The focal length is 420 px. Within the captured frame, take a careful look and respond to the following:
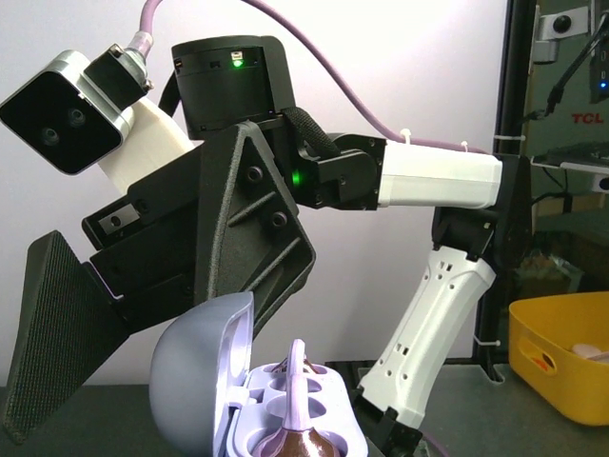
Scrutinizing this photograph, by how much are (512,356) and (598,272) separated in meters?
2.258

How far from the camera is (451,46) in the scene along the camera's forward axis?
0.647 meters

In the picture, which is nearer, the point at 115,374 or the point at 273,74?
the point at 273,74

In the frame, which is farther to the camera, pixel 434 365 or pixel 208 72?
pixel 434 365

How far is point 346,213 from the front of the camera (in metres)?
0.716

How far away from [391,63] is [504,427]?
57.9 centimetres

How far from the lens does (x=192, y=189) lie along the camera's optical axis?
7.11 inches

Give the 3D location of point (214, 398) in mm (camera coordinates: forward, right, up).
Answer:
(95, -21, -39)

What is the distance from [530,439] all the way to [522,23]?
23.93 inches

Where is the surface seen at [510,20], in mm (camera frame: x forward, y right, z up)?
(629, 310, 313)

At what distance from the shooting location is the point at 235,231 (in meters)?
0.155

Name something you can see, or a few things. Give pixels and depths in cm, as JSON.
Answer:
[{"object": "raised lid", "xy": [191, 381], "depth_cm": 9.4}]

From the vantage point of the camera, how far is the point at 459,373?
29.34 inches

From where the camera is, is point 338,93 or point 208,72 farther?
point 338,93

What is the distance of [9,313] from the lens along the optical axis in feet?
2.433

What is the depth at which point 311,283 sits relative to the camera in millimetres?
746

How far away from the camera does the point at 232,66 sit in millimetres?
249

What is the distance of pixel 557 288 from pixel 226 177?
2871mm
